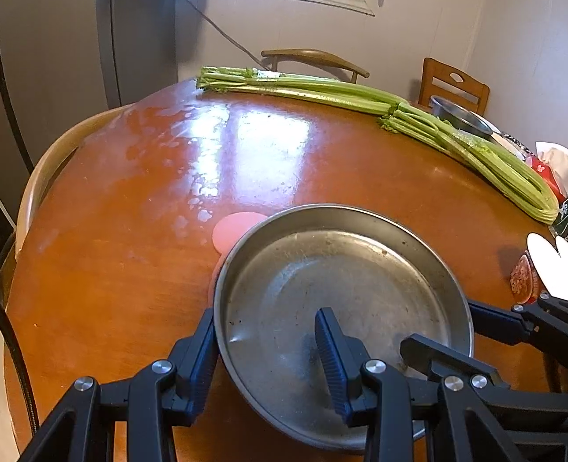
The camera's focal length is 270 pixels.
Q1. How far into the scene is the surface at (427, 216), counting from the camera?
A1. 29 centimeters.

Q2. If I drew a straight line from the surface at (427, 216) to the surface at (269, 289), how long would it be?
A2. 24 centimeters.

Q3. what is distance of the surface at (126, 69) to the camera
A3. 65 centimeters.

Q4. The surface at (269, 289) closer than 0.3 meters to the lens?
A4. Yep.

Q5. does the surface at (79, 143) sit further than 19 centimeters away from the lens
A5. Yep.

